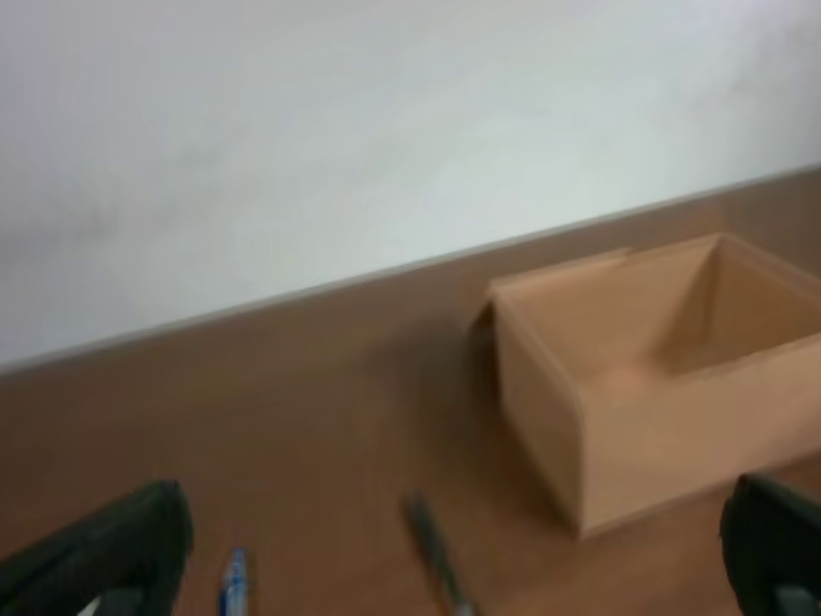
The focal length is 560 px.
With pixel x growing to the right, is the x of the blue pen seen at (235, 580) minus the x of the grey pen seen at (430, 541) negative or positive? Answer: Negative
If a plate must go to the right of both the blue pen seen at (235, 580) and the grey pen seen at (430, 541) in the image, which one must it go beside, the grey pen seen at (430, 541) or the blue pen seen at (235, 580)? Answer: The grey pen
